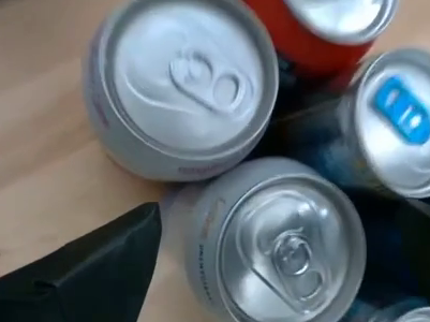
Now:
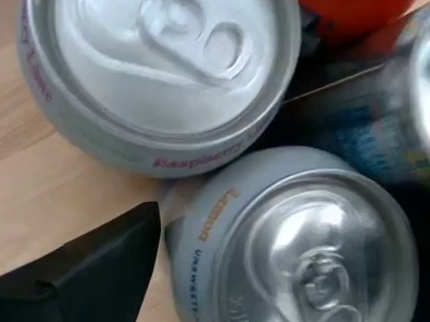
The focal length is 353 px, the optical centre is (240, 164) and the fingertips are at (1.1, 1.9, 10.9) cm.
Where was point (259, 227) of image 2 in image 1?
[246, 217]
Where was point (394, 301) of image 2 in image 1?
[350, 267]
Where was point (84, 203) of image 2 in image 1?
[101, 205]
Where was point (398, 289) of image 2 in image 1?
[352, 258]
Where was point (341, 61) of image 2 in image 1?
[313, 93]
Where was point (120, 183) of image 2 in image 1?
[132, 188]
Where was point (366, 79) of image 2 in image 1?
[328, 109]
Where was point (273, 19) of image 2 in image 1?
[260, 70]
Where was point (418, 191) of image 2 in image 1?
[364, 190]
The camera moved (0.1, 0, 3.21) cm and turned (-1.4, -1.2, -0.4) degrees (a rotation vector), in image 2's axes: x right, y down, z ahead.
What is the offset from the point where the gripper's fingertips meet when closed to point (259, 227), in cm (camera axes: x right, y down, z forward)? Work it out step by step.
Match in image 1: (246, 217)
Lens distortion: small
Corrected for the turn = (246, 217) rotated by (1.4, 1.2, 0.4) degrees = (253, 208)
Disparity in y = 208 - 227 = -19 px
Pixels from centre = 208 - 164 = 44 px
Depth = (focal length * move down - pixels from centre * move ahead) / disparity = (353 * 0 - 44 * 3.21) / (-19) = (0 - 141.24) / (-19) = -141.24 / (-19) = 7.4 cm
Right of the camera = (x - centre x) * depth / focal length = (259 - 240) * 7.4 / 353 = 0.4 cm
Down from the camera = (y - centre y) * depth / focal length = (227 - 164) * 7.4 / 353 = 1.3 cm
From the fingertips = (right, down, depth) - fingertips = (0.4, 1.3, 7.4) - (1.1, 1.9, 10.9) = (-0.7, -0.6, -3.5) cm
Between the fingers? maybe
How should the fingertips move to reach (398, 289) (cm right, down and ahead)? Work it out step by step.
Match in image 1: (352, 258)
Lens distortion: small
Corrected for the turn = (352, 258) rotated by (1.4, 1.2, 0.4) degrees = (359, 250)
Disparity in x = 359 - 398 = -39 px
Pixels from centre = 359 - 240 = 119 px
Depth = (focal length * move right - pixels from centre * move ahead) / disparity = (353 * 0.1 - 119 * 3.21) / (-39) = (35.3 - 381.99) / (-39) = -346.69 / (-39) = 8.9 cm
Right of the camera = (x - centre x) * depth / focal length = (398 - 240) * 8.9 / 353 = 4.0 cm
Down from the camera = (y - centre y) * depth / focal length = (289 - 164) * 8.9 / 353 = 3.2 cm
From the fingertips = (right, down, depth) - fingertips = (4.0, 3.2, 8.9) - (1.1, 1.9, 10.9) = (2.9, 1.3, -2.0) cm
Between the fingers? maybe
